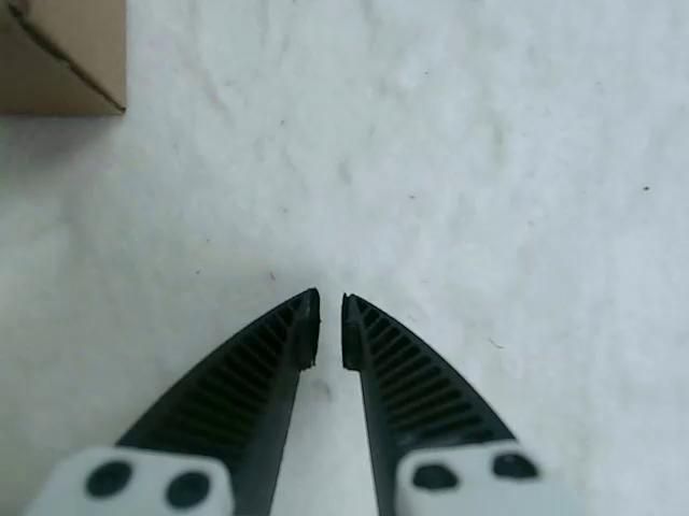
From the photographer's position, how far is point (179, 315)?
6.57 inches

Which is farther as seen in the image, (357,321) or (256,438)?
(357,321)

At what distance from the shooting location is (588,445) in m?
0.182

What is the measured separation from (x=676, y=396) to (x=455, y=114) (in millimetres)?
138

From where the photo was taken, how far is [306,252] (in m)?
0.174

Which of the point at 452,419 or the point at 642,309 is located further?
the point at 642,309

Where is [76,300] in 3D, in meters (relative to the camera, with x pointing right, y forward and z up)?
(-0.088, 0.165, -0.016)

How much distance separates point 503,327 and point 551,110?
8.7 cm

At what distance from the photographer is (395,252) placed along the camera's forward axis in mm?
179

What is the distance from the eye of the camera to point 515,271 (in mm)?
185

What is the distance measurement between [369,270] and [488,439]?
3.67 inches

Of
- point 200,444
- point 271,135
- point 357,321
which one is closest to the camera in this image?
point 200,444

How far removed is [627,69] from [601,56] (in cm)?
1.2

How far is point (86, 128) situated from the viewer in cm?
17.0

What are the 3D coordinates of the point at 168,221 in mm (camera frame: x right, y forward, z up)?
(-59, 170, 11)

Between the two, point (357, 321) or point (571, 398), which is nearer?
point (357, 321)

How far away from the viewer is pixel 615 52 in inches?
7.73

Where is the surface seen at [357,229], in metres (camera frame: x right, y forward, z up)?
(0.007, 0.177, 0.008)

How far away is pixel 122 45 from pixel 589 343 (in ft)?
0.648

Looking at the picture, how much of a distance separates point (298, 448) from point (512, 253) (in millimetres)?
106

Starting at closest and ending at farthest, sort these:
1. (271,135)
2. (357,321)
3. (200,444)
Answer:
(200,444) → (357,321) → (271,135)

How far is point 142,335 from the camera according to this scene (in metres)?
0.165

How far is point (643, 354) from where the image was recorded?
0.188 m
